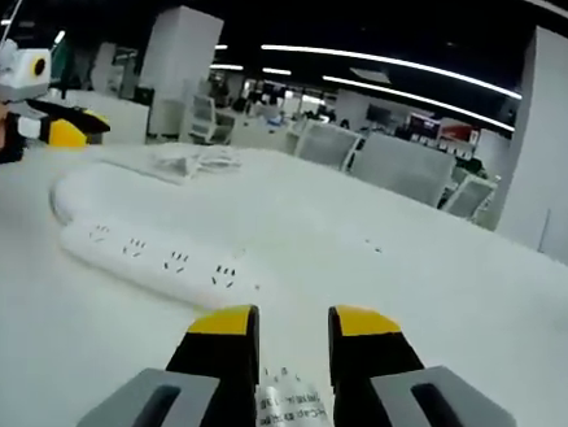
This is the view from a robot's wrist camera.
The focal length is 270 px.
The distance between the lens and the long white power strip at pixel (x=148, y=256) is 22.4 centimetres.
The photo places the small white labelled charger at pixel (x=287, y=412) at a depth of 11.2 centimetres.
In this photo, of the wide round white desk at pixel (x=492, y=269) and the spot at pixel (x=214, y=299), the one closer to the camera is the spot at pixel (x=214, y=299).
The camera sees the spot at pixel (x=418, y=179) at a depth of 97.8 centimetres.
